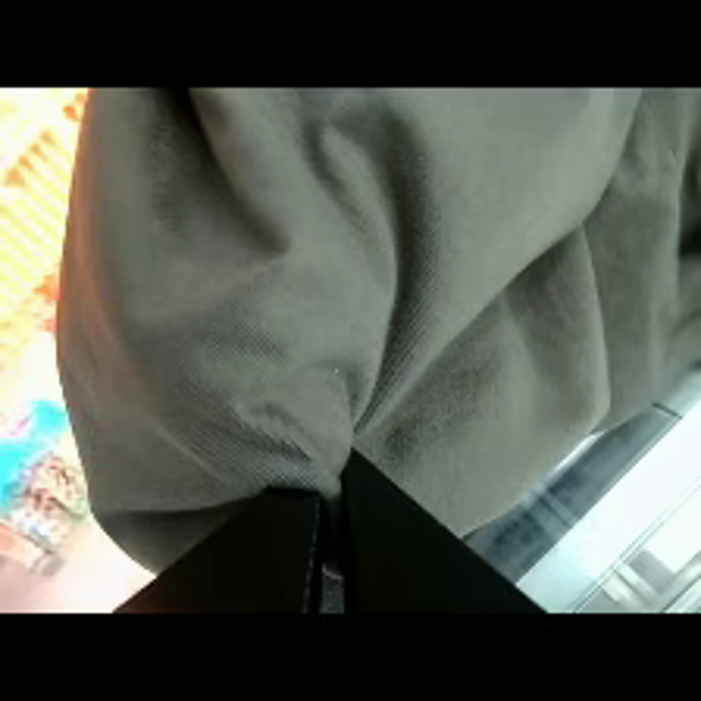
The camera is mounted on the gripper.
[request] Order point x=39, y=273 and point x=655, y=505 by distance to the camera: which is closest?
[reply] point x=39, y=273
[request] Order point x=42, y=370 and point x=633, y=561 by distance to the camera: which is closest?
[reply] point x=42, y=370
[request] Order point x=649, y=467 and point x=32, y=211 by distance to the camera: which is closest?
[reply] point x=32, y=211
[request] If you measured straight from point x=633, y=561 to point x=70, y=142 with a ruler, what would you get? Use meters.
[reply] 0.302
